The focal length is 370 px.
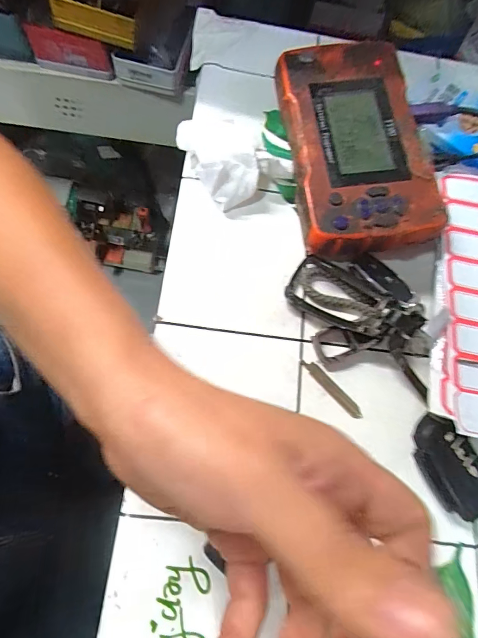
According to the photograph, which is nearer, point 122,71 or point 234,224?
point 234,224

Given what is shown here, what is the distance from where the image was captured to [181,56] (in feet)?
1.451

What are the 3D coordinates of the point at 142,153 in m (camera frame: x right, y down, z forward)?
(-0.212, -0.365, 0.811)

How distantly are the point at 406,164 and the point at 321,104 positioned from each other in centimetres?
8.0

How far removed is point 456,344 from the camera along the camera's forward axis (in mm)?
244

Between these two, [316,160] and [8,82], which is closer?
[316,160]

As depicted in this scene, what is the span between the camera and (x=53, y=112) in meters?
0.541

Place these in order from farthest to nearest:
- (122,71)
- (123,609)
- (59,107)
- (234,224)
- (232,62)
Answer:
1. (59,107)
2. (122,71)
3. (232,62)
4. (234,224)
5. (123,609)

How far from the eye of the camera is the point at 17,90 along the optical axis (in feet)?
1.685

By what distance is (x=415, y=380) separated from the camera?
26.3 cm

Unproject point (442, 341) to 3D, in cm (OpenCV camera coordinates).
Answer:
(13.4, 1.5, 24.3)

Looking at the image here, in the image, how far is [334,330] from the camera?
0.263 m

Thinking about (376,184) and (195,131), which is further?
(195,131)

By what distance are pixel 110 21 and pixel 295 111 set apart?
0.944 ft

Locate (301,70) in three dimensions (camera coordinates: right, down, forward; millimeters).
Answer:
(49, -195, 290)

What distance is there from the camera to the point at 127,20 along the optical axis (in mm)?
409

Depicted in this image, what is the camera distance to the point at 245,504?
0.096 metres

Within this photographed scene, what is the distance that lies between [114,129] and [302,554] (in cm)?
61.3

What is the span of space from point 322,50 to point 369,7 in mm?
324

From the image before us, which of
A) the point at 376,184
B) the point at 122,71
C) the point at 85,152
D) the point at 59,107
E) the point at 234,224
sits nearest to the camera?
the point at 376,184

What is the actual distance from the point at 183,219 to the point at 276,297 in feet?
0.310

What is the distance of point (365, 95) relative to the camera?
0.285 meters

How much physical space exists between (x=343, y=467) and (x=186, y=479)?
1.97 inches
